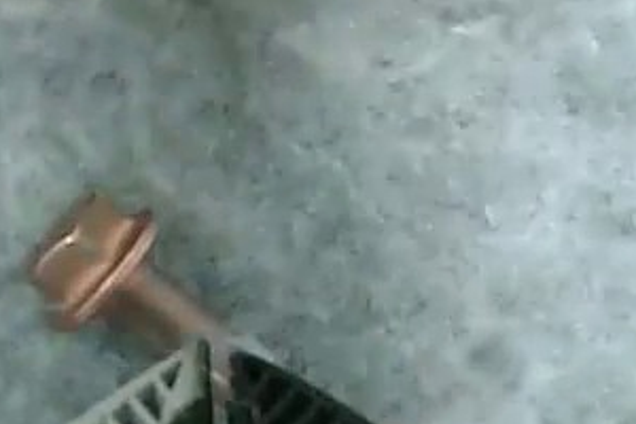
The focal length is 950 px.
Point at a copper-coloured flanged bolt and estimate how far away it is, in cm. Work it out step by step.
Location: (92, 270)
Opposite edges: (66, 214), (148, 340)
Size in the image = √((148 - 66)² + (340 - 214)²) = 150 px
Physical size ≈ 2.0 cm
Distance = focal length × physical size / size in the image = 950 × 2.0 / 150 = 12.7 cm
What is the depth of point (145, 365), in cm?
13.0
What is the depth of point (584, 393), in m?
0.15
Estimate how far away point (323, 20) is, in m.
0.14
